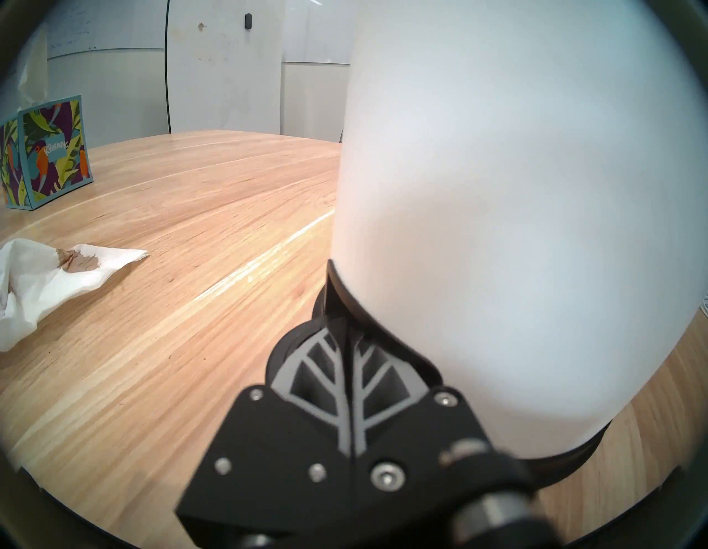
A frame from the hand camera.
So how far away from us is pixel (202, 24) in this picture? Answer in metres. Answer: 1.496 m
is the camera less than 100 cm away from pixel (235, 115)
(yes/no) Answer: no
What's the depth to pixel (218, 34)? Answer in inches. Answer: 64.8 in
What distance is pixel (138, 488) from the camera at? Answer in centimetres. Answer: 6.9 cm
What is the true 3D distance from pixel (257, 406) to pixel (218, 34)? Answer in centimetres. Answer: 253.7 cm
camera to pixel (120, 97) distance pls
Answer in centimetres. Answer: 143.6 cm
